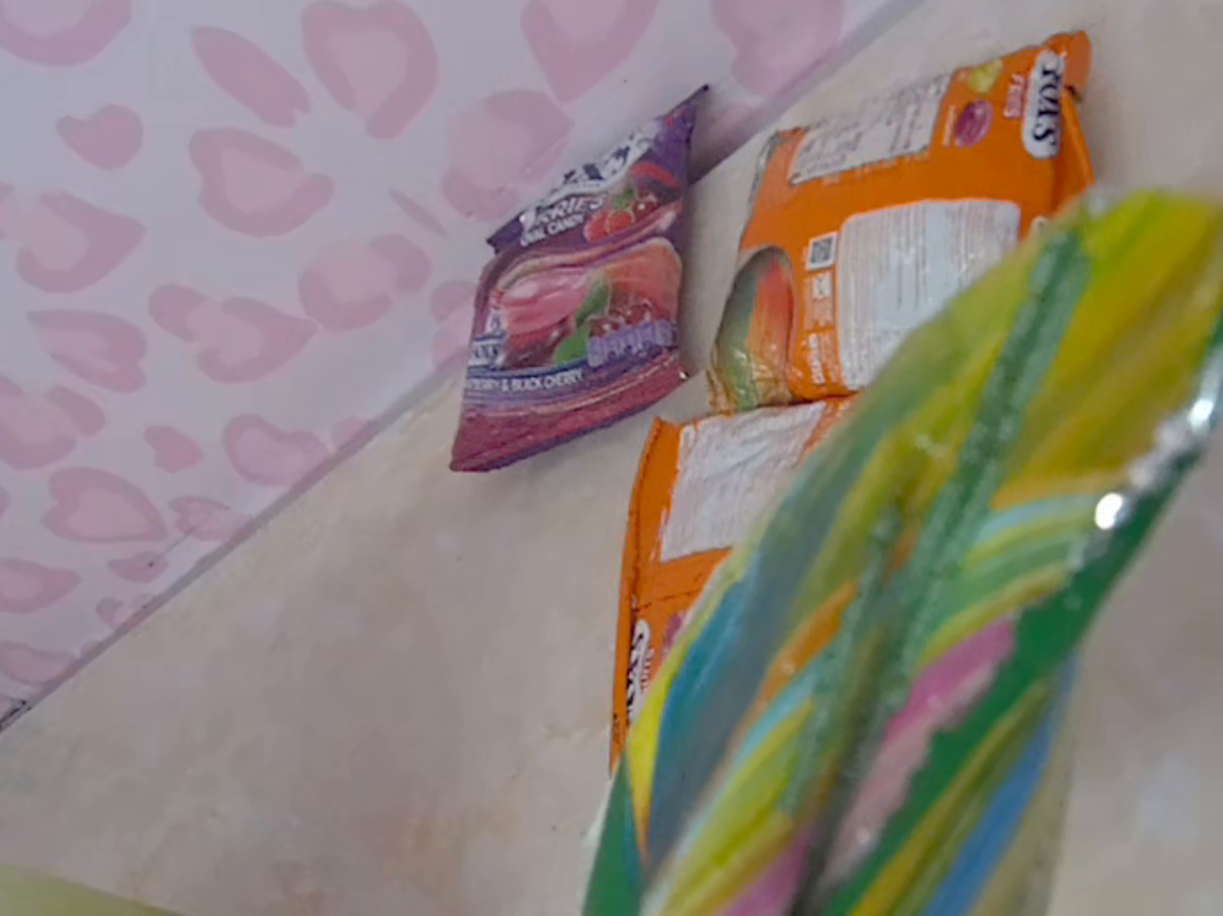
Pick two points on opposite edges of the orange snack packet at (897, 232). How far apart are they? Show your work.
Actual size ≈ 13.1 cm
Edges: (728, 292), (1089, 164)
Size in pixels = √((1089 - 728)² + (292 - 164)²) = 383 px
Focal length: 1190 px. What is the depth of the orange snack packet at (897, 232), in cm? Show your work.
Depth = focal length × actual size / size in pixels = 1190 × 13.1 / 383 = 40.7 cm
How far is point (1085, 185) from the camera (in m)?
0.395
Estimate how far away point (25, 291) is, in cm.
61.2
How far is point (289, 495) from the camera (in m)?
0.741
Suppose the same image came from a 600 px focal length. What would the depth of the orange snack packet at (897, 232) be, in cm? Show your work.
Depth = focal length × actual size / size in pixels = 600 × 13.1 / 383 = 20.5 cm
